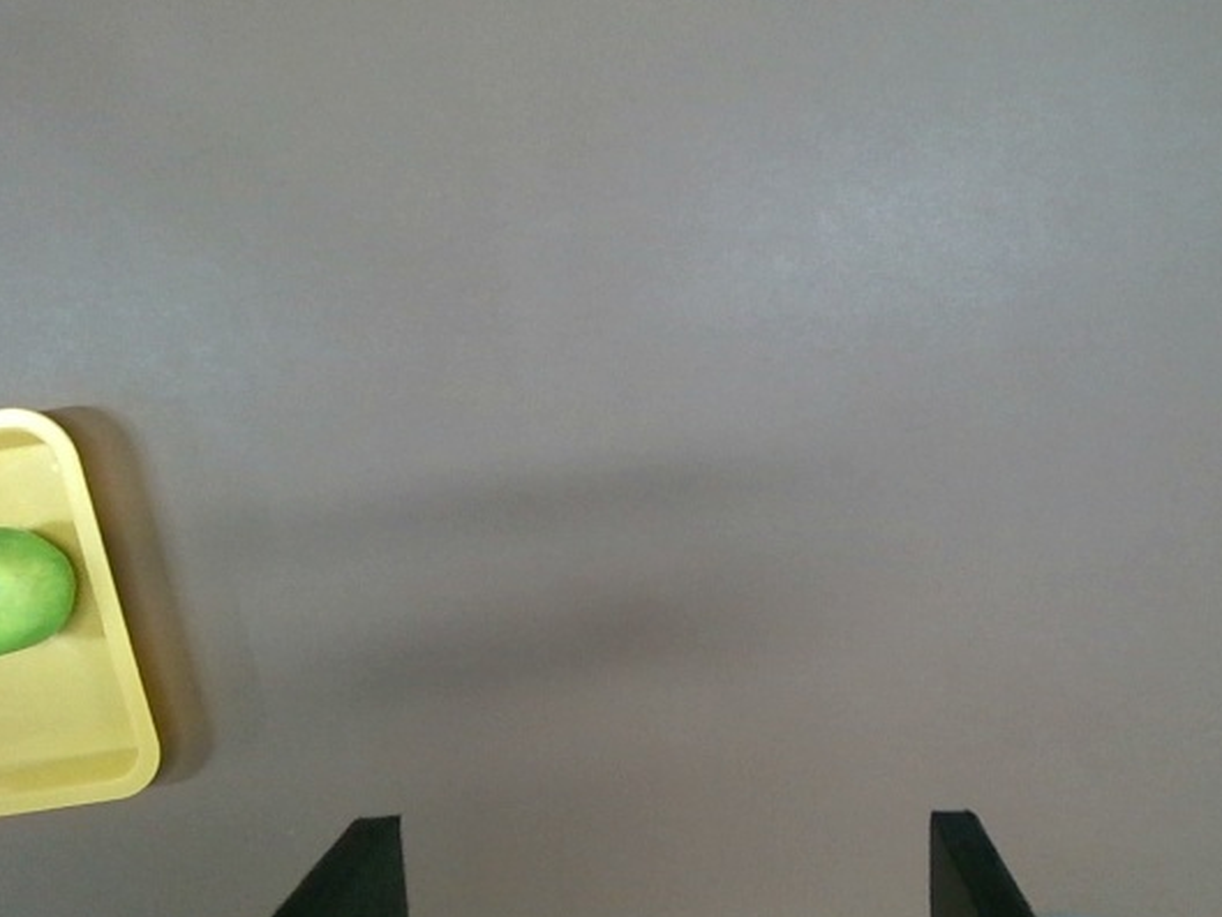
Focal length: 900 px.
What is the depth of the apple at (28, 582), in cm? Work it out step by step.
True span ≈ 7.0 cm
Endpoints: (28, 532), (28, 645)
Span in the image = 645 - 532 = 113 px
Depth = focal length × true span / span in the image = 900 × 7.0 / 113 = 55.8 cm
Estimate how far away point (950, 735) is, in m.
0.60
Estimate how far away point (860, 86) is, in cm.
52.6
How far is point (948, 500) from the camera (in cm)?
57.0
